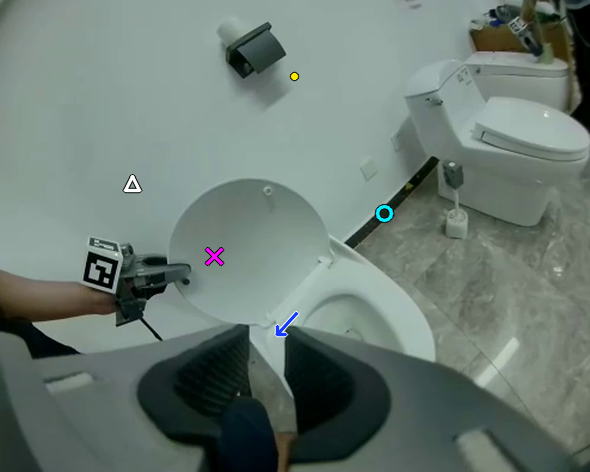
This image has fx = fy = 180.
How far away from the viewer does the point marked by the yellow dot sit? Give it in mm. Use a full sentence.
From the viewpoint of this photo, the point marked by the yellow dot is 581 millimeters away.
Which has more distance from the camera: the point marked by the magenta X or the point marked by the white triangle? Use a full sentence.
Out of the point marked by the white triangle and the point marked by the magenta X, the one further from the camera is the point marked by the white triangle.
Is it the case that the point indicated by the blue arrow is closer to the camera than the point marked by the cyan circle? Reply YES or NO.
YES
